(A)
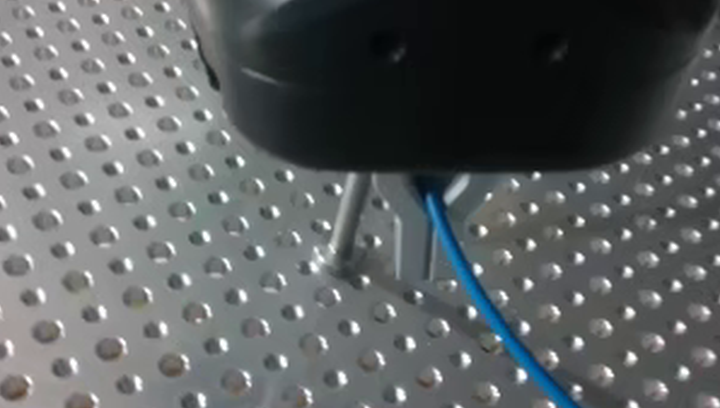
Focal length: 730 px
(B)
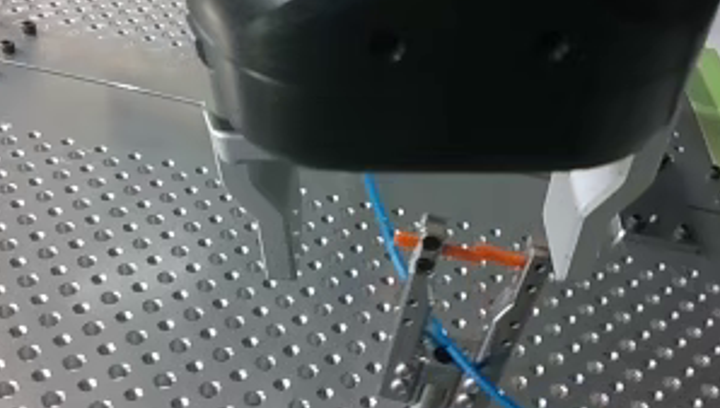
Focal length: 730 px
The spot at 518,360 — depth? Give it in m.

roughly 0.361 meters

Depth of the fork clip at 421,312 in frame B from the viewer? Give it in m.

roughly 0.185 meters

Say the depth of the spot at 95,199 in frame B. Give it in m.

roughly 0.404 meters

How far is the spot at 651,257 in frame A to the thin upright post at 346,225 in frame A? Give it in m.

roughly 0.132 meters

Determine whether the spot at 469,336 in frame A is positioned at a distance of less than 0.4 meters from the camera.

yes

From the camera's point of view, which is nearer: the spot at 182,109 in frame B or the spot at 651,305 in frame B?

the spot at 651,305 in frame B

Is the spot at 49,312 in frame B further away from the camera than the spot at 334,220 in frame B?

no

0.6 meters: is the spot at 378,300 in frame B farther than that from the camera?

no

